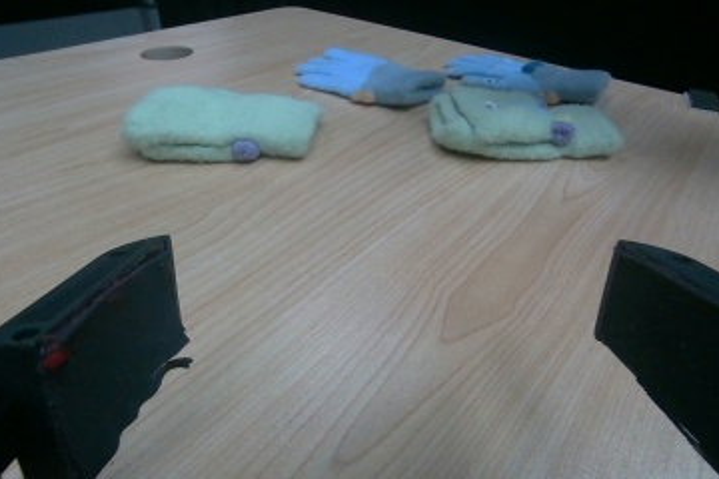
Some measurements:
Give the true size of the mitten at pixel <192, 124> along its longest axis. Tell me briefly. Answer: close to 11.0cm
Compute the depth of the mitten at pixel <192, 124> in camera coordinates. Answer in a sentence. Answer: I'd say 25.3cm.
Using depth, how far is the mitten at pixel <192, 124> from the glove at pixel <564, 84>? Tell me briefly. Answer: Somewhere around 28.2cm.
